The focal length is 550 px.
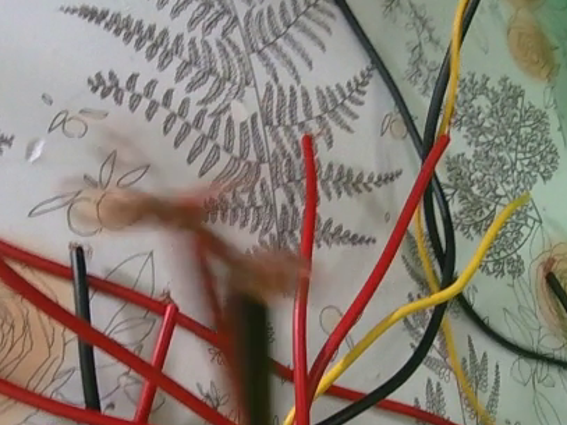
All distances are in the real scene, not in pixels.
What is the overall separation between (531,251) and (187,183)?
0.13 metres

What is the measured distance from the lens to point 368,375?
0.15 metres

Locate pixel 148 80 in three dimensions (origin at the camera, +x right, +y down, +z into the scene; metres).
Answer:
(-0.038, -0.037, 0.157)

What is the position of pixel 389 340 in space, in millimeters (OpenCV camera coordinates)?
(32, 39, 161)

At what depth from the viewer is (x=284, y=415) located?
0.457 feet

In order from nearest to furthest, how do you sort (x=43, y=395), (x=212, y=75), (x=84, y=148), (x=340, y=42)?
1. (x=43, y=395)
2. (x=84, y=148)
3. (x=212, y=75)
4. (x=340, y=42)

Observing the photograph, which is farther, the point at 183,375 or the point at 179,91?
the point at 179,91

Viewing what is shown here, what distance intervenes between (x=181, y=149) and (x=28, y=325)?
0.201 feet

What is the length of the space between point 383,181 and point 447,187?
0.088ft

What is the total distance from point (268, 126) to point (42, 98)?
63 mm

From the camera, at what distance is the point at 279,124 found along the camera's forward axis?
170mm

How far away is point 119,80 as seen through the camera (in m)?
0.15

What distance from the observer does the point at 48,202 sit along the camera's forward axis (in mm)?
135

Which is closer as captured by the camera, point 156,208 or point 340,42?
point 156,208

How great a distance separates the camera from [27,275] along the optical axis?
0.416 feet

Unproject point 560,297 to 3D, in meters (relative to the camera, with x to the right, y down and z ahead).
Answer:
(0.100, 0.031, 0.193)

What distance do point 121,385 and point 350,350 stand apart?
0.195ft

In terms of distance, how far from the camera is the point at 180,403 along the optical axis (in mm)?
131

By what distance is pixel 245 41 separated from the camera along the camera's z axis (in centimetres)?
17.6

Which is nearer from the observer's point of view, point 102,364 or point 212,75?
point 102,364

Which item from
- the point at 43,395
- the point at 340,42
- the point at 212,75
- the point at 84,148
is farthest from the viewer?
the point at 340,42

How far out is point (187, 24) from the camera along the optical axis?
169 mm

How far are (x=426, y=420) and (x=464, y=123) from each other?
0.11 metres
